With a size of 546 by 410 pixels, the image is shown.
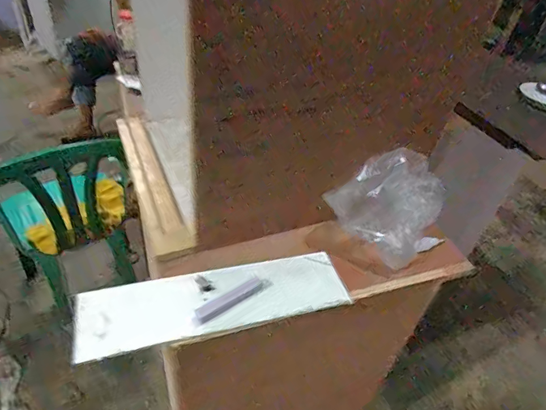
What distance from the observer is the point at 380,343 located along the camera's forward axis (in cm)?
65.0

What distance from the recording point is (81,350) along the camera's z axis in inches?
22.11

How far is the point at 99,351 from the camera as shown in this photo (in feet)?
1.862

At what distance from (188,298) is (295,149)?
0.314 m

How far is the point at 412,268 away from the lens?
2.442 feet

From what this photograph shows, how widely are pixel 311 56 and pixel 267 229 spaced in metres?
0.340

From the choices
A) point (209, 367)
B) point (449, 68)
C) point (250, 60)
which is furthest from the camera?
point (449, 68)

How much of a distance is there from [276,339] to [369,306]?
6.77 inches

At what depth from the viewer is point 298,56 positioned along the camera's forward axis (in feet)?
1.866

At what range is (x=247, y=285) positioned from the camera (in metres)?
0.660

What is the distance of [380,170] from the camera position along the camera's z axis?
2.411 ft

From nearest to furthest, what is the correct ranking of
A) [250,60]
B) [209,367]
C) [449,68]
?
[250,60], [209,367], [449,68]

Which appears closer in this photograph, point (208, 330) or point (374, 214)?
point (208, 330)

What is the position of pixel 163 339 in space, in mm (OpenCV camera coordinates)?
(-165, 203, 590)

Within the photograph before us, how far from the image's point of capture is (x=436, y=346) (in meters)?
0.650

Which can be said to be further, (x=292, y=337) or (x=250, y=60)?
(x=292, y=337)

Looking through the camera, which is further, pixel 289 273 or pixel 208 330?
pixel 289 273

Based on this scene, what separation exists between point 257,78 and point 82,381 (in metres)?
0.502

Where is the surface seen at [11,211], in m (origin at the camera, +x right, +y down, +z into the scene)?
(-0.831, 0.021, 1.245)

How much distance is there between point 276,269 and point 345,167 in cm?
22.8

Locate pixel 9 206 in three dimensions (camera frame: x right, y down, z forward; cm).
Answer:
(-82.7, 0.6, 123.1)

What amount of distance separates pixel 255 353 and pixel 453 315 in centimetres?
34.3

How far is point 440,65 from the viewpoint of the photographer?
2.167 feet
